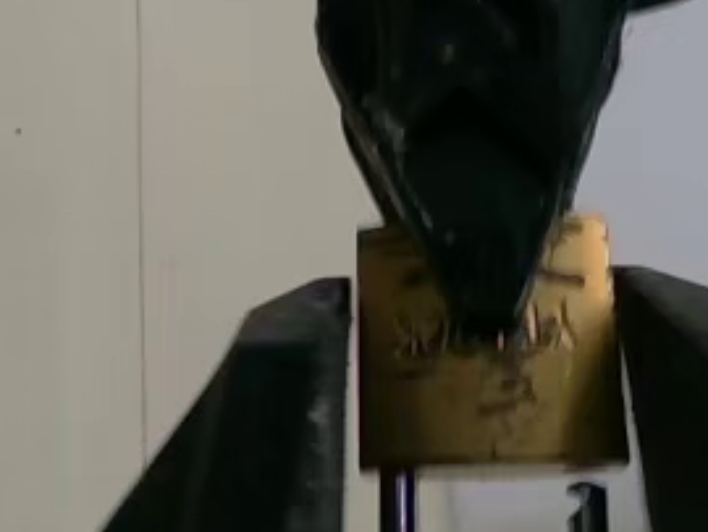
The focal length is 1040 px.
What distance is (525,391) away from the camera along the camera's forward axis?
3.69 inches

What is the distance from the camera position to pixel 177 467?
0.07m

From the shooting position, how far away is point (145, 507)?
0.07m

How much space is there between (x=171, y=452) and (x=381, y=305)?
0.03 m

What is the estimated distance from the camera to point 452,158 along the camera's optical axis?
0.10 m

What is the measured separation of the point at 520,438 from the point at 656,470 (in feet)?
0.04

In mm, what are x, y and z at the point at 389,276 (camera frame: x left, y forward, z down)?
(-3, 97, 1)

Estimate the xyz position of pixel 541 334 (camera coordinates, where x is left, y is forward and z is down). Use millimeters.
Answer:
(-17, 94, 6)

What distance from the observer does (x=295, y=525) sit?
67mm

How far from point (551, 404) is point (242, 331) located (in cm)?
2.9

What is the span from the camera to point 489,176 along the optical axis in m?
0.10

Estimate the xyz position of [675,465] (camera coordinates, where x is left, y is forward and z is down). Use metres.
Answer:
(-0.025, 0.082, 0.016)

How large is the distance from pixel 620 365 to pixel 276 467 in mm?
39

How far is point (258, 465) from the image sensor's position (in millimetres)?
71

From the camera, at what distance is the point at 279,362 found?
0.265ft

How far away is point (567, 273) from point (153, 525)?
0.146 feet

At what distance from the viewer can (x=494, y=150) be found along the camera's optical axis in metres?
0.09
